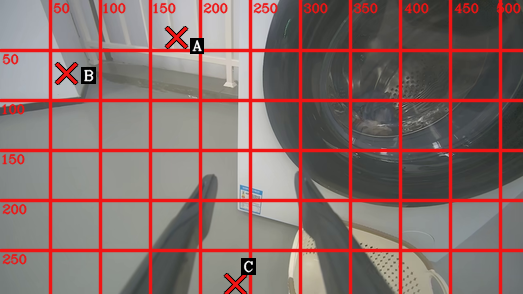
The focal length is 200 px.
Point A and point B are 63.2 cm apart.
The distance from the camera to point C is 47.6 cm.
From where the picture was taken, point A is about 115.3 cm away.
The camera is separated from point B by 102.4 cm.
